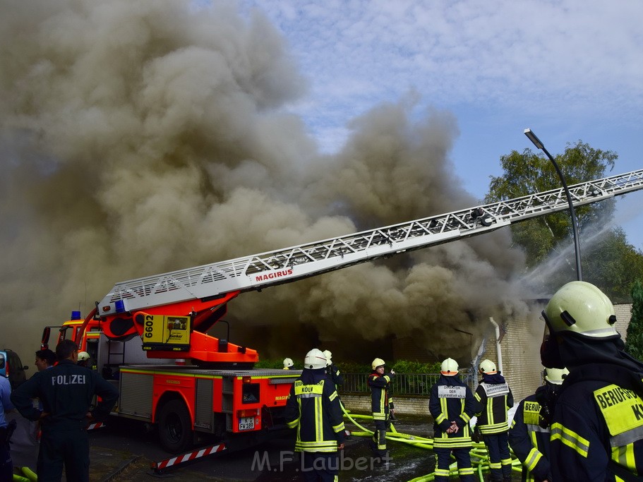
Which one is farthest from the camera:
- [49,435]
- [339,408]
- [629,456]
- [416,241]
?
[416,241]

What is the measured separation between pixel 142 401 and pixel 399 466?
14.2ft

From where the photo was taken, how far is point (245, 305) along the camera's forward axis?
15439 mm

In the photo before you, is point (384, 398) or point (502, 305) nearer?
point (384, 398)

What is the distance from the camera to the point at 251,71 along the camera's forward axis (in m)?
17.5

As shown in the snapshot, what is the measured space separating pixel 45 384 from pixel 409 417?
972 centimetres

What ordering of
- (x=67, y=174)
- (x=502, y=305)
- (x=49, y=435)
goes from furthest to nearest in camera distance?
(x=67, y=174) > (x=502, y=305) > (x=49, y=435)

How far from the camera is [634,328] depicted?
13401mm

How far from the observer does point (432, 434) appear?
10186 millimetres

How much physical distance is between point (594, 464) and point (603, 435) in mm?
123

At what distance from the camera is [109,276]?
53.3 feet

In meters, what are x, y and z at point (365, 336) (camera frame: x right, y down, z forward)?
(1.19, 2.57, 14.34)

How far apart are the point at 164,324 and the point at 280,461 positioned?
9.74 ft

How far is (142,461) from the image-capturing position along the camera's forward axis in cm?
795

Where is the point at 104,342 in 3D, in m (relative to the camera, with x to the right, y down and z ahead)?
(-4.25, 1.99, 10.50)

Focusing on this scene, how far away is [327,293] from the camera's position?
14.0 m

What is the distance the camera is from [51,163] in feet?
54.7

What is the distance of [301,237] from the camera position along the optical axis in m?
14.4

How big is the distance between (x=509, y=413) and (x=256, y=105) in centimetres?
1363

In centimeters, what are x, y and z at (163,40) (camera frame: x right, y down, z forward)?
(-485, -616, 1643)

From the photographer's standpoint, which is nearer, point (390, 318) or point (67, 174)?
point (390, 318)

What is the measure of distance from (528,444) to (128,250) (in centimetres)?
1369

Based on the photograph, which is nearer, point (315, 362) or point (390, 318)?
point (315, 362)
